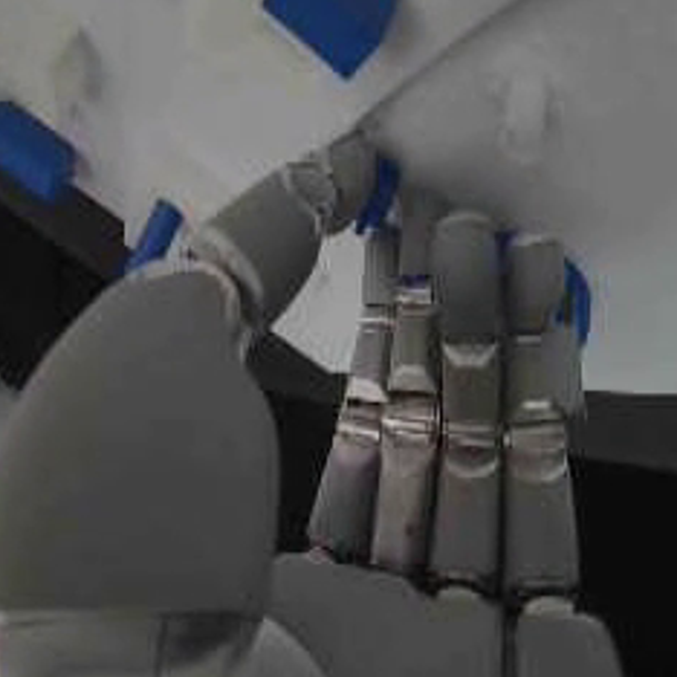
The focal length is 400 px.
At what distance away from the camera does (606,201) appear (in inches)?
3.64

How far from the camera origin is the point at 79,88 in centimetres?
14.0

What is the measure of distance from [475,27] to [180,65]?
0.10 meters

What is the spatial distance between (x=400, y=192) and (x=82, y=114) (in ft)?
0.54

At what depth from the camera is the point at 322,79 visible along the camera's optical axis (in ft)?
0.31

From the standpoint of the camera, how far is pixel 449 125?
9.8 cm

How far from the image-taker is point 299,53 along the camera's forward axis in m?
0.09

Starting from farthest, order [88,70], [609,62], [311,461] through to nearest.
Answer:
1. [311,461]
2. [88,70]
3. [609,62]

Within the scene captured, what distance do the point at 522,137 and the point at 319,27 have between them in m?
0.04

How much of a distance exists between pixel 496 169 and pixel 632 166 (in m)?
0.04

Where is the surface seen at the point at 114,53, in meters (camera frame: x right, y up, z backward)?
(-0.083, 0.088, -0.120)

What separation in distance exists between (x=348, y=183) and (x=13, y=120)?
0.725 feet

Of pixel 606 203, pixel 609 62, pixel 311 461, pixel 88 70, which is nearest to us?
pixel 609 62

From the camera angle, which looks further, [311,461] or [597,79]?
[311,461]

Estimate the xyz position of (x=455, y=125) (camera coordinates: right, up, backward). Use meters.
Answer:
(0.032, 0.045, -0.097)

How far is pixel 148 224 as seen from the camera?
0.17 meters

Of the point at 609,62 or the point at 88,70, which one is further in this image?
the point at 88,70

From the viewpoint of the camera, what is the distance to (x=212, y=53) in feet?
0.34

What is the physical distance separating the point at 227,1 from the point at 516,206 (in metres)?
0.09

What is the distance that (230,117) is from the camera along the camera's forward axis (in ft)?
0.42

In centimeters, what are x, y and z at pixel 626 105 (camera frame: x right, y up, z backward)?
(6.4, 4.0, -6.9)

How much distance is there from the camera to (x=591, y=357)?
161mm
